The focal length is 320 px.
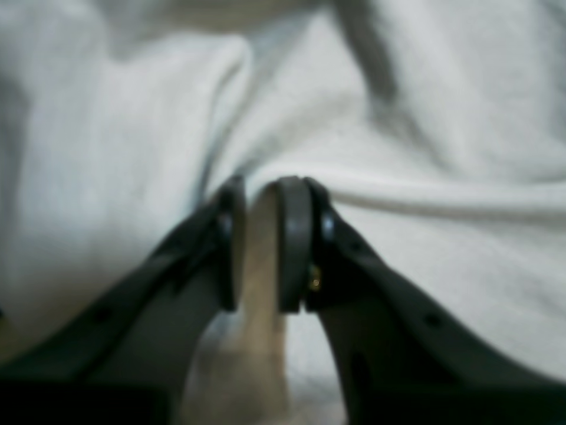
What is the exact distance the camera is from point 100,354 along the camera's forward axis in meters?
0.050

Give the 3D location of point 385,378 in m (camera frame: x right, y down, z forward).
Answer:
(0.021, 0.034, 0.067)

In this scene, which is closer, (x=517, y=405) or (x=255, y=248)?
(x=517, y=405)

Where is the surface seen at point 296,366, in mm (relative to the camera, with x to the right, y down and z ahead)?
(5, 62, 128)

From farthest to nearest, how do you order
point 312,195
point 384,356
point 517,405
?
point 312,195 > point 384,356 > point 517,405

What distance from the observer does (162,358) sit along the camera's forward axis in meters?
0.069

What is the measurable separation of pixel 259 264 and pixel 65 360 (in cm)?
7.2

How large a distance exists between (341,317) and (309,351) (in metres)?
0.048

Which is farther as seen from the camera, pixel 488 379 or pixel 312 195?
pixel 312 195

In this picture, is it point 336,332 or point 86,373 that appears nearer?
point 86,373

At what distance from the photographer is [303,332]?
4.82 inches

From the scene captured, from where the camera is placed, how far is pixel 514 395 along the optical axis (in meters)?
0.042

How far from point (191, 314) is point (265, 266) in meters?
0.038

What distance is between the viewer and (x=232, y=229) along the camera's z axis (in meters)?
0.092

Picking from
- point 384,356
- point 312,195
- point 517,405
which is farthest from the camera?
point 312,195

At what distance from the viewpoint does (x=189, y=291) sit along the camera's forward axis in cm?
8.0

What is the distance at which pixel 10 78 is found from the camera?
99 millimetres

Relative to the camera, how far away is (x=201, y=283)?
0.086 metres

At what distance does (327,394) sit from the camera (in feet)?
0.425

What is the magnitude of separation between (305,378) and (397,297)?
0.264 feet

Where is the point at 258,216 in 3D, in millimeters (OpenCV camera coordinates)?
(-9, 2, 114)
